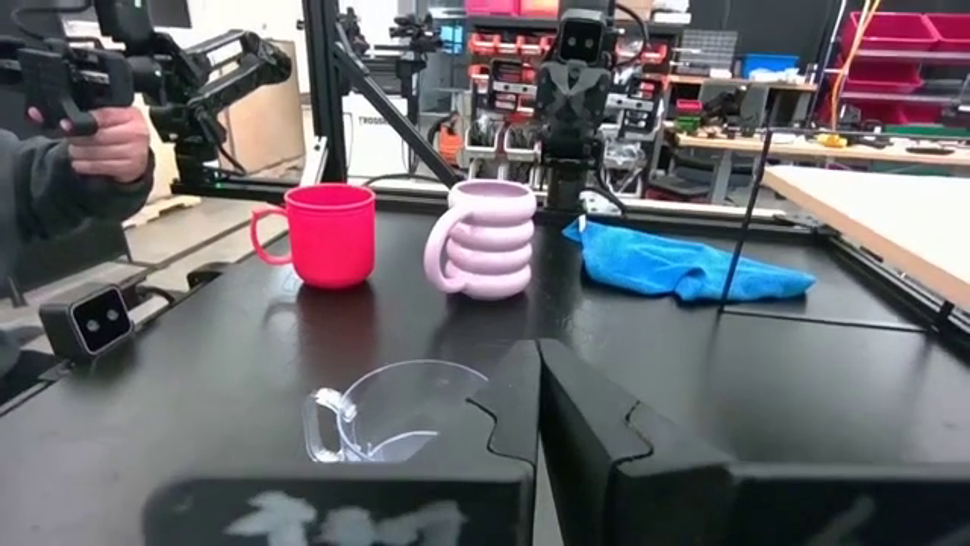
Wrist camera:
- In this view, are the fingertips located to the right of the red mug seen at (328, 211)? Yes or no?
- yes
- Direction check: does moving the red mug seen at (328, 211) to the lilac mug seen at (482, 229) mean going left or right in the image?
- right
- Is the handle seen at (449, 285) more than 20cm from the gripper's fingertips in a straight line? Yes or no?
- yes
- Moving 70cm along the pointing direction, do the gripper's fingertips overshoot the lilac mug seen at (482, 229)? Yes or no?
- yes
